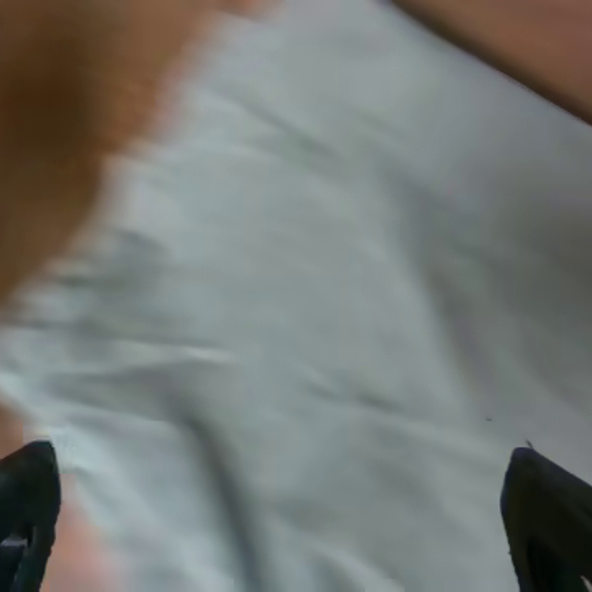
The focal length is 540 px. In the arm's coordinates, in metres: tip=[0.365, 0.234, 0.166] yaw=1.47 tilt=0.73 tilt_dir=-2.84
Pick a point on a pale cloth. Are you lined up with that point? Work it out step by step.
Pale cloth: at (385, 296)
Where the gripper would land if it went straight down: (401, 445)
Offset right in the picture ≈ -0.004 m
Offset up in the picture ≈ 0.073 m
Picture right, in the arm's axes = (cos(yaw), sin(yaw)) = (cos(1.47), sin(1.47)) = (0.101, 0.995)
Picture up, in the arm's axes = (-sin(yaw), cos(yaw)) = (-0.995, 0.101)
Move = offset right × picture right + offset up × picture up = -0.004 × (0.101, 0.995) + 0.073 × (-0.995, 0.101) = (-0.073, 0.003) m
New position = tip + move = (0.365, 0.234) + (-0.073, 0.003) = (0.292, 0.237) m
Distance to move = √((-0.073)² + 0.003²) = 0.073 m
Lined up (within 0.02 m)? 0.073 ≥ 0.02, so no
